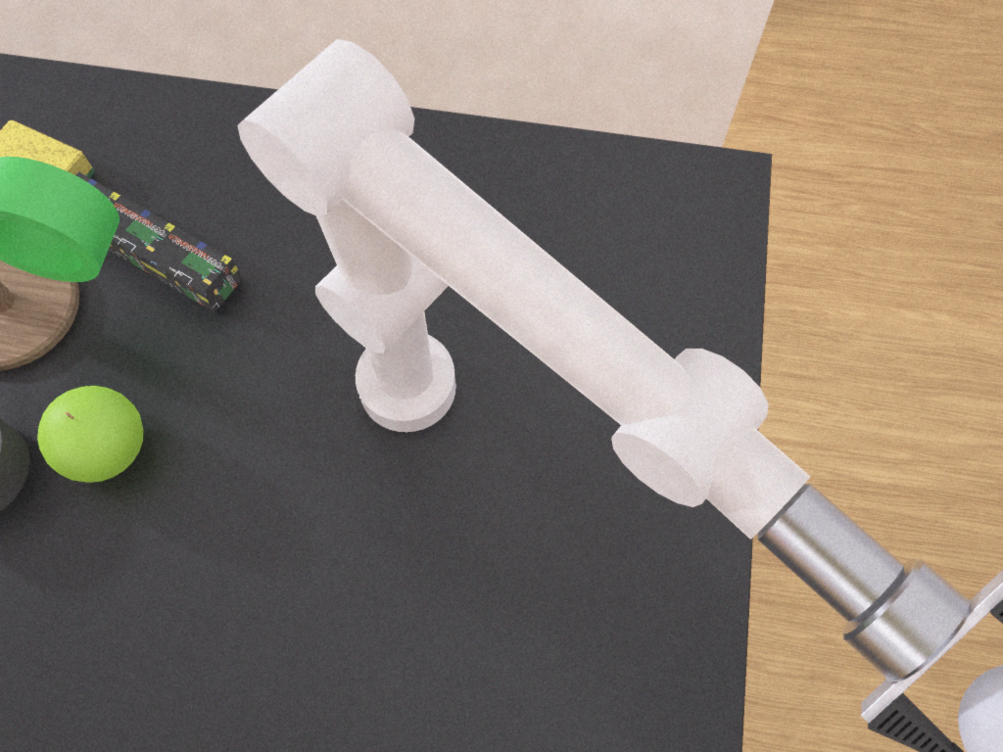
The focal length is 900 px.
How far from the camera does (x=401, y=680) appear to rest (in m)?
0.707

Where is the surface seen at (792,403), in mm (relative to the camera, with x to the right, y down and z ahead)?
(540, 52, 1676)

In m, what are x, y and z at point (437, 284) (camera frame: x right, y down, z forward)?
(-0.045, -0.064, 0.630)

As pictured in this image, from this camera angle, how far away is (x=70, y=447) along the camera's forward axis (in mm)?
712

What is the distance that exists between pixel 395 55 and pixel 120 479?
76.4cm

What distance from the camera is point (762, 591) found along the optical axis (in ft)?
5.043

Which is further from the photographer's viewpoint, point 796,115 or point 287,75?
point 796,115

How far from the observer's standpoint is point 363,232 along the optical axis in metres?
0.543

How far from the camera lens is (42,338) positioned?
2.659 ft

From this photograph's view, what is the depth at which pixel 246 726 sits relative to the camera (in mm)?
693

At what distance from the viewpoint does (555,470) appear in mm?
776

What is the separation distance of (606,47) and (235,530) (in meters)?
0.808

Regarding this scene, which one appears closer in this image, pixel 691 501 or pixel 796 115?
pixel 691 501

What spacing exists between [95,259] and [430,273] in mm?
286

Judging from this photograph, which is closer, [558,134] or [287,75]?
[558,134]

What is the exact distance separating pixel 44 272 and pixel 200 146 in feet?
0.763

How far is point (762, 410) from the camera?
0.534 metres
